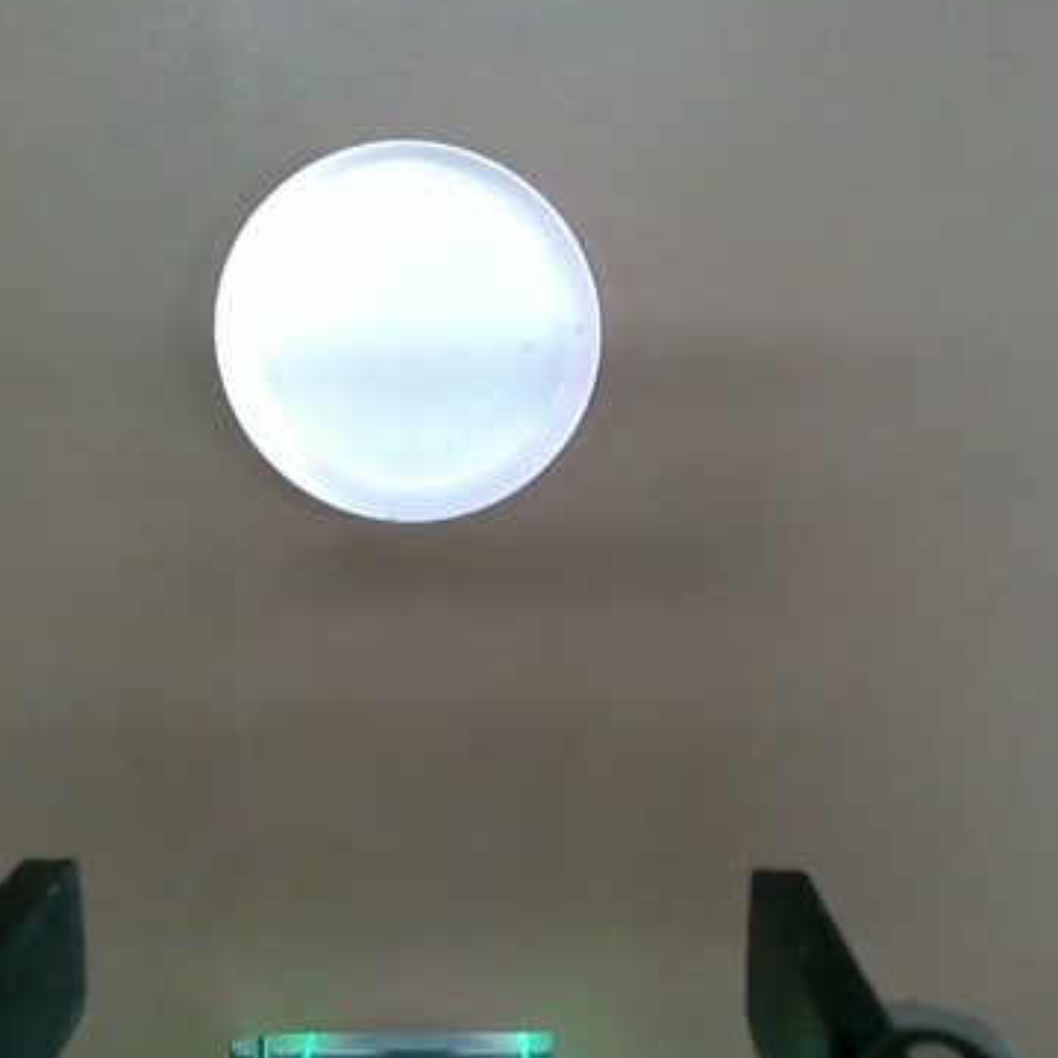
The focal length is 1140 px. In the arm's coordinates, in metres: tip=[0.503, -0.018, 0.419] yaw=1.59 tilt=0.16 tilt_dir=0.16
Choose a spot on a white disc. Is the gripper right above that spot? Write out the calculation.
White disc: at (407, 321)
Going straight down, the gripper lands at: (450, 377)
Error right in the picture ≈ -0.021 m
Error up in the picture ≈ 0.027 m
Picture right, in the arm's axes = (cos(yaw), sin(yaw)) = (cos(1.59), sin(1.59)) = (-0.019, 1.000)
Picture up, in the arm's axes = (-sin(yaw), cos(yaw)) = (-1.000, -0.019)
Move = error right × picture right + error up × picture up = -0.021 × (-0.019, 1.000) + 0.027 × (-1.000, -0.019) = (-0.027, -0.022) m
New position = tip + move = (0.503, -0.018) + (-0.027, -0.022) = (0.476, -0.040) m
Length of the move = √((-0.027)² + (-0.022)²) = 0.035 m
Lined up (within 0.02 m)? 0.035 ≥ 0.02, so no
